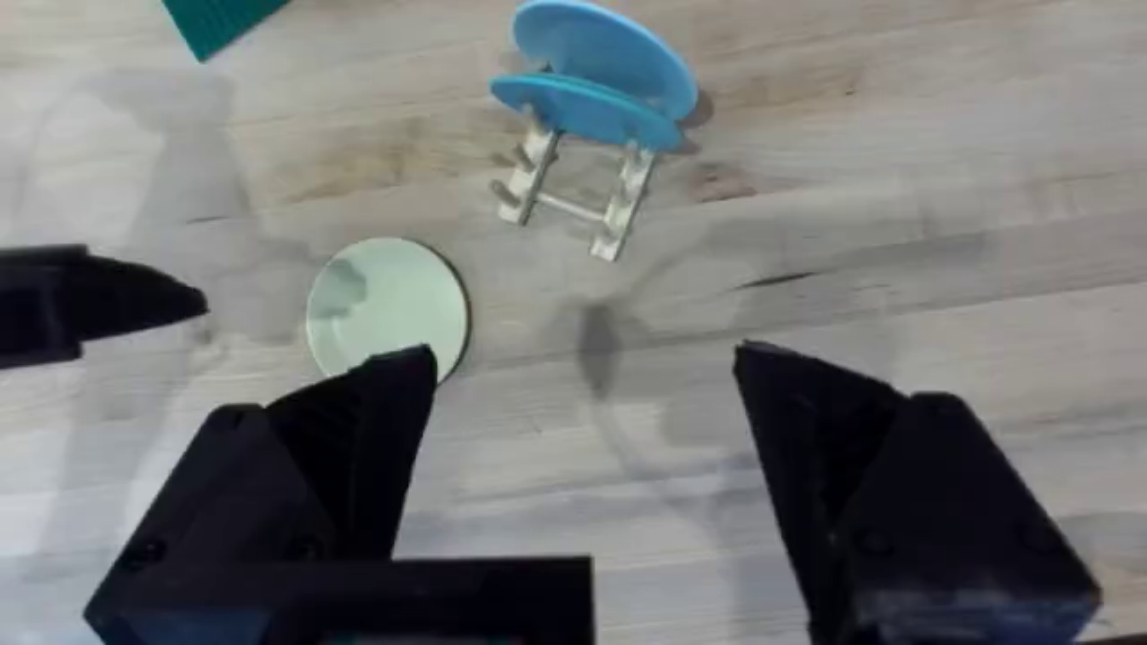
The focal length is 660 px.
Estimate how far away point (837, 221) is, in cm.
42.8
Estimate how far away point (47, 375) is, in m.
0.49
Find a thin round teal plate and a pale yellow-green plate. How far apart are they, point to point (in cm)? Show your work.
Thin round teal plate: at (583, 108), depth ≈ 36.5 cm
Pale yellow-green plate: at (388, 296), depth ≈ 45.6 cm
Offset across the image ≈ 17.0 cm
Depth offset = 45.6 - 36.5 = 9.1 cm
Straight-line distance = √(offset across the image² + depth offset²) = √(17.0² + 9.1²) = 19.3 cm
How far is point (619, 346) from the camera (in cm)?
44.3
